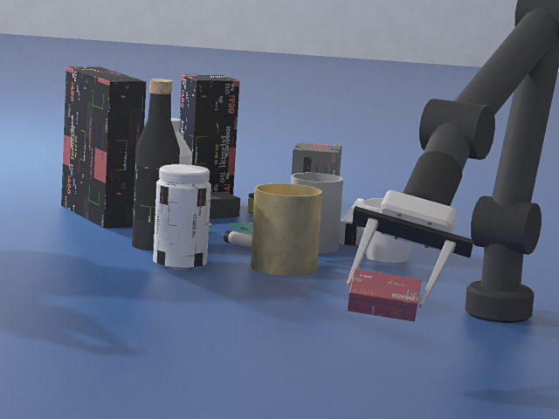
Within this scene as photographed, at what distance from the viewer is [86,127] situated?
8.045 ft

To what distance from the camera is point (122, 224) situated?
242.7cm

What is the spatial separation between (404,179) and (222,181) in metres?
0.494

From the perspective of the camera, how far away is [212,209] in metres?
2.524

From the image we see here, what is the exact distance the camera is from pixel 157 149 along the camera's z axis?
2264 mm

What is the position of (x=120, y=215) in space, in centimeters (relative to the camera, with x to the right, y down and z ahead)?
(-23.0, 0.8, 242.2)

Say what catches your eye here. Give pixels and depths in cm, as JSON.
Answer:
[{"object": "box", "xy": [101, 144], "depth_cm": 240.6}]

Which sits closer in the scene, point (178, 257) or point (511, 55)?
point (511, 55)

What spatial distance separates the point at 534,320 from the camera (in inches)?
80.40

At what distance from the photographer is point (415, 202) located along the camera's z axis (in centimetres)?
179.9

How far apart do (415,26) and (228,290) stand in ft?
9.648

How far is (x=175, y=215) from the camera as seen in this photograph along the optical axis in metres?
2.166

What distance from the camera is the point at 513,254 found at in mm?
2022

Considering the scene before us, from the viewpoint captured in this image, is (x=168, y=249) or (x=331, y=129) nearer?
(x=168, y=249)

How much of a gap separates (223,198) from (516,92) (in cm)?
62.7

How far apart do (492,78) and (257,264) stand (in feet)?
1.454

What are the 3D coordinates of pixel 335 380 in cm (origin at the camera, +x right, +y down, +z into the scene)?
(5.9, 17.8, 174.9)

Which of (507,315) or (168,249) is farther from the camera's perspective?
(168,249)
